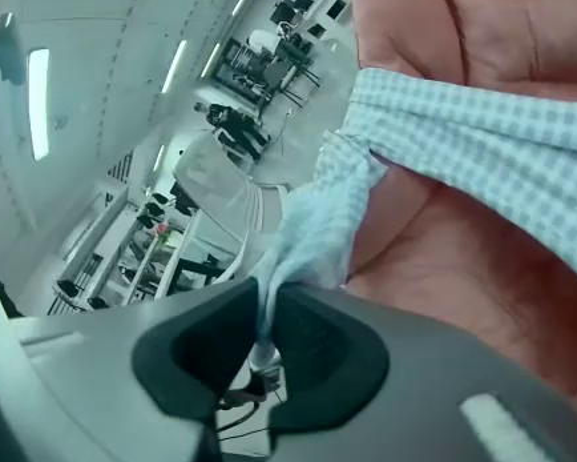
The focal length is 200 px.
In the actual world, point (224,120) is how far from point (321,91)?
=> 1.89 metres
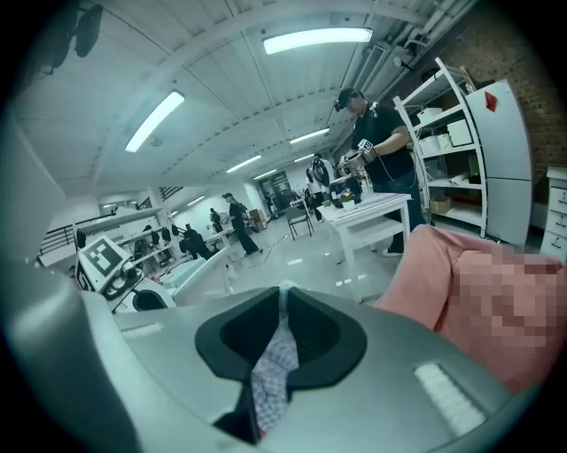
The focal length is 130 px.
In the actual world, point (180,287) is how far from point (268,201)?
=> 4.72 metres
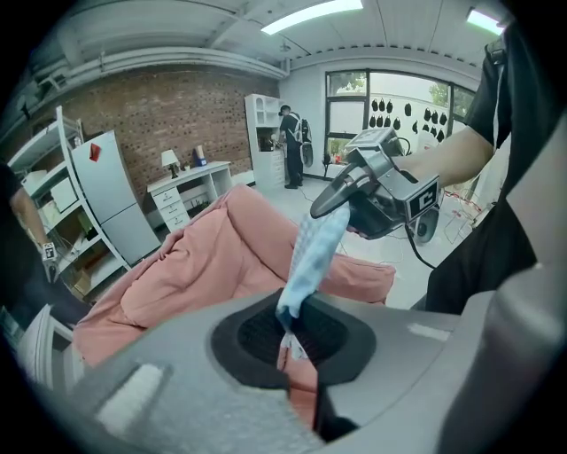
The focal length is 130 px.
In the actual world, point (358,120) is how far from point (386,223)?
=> 3.41 metres
